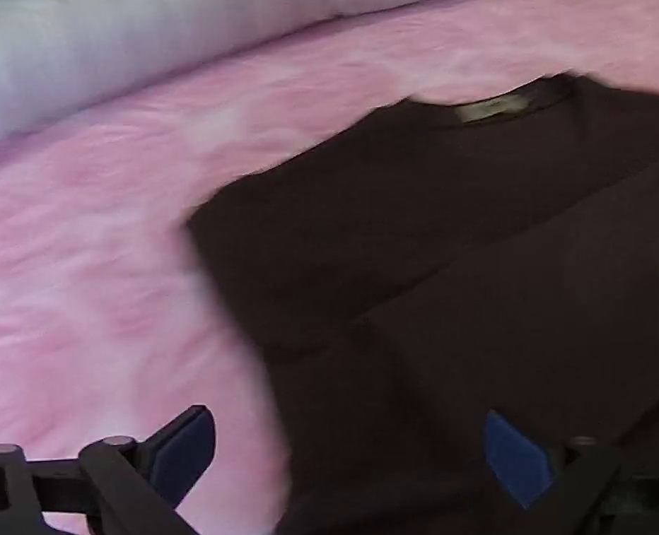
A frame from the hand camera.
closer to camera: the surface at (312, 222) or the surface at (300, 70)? surface at (312, 222)
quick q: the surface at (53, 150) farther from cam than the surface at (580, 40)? No
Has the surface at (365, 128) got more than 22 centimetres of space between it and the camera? Yes
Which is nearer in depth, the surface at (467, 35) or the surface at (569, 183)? surface at (569, 183)
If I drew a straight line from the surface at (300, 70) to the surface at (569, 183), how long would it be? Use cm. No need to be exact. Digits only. 23
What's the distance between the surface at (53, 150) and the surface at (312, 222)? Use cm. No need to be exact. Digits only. 22
